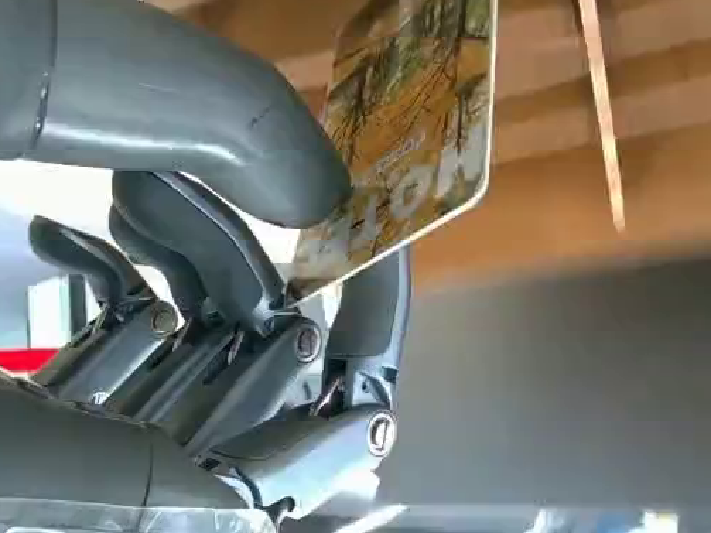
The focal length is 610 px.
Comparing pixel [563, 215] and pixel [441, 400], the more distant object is pixel [441, 400].
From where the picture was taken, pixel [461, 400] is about 28.5 centimetres away.
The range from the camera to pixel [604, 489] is 24.3 centimetres.
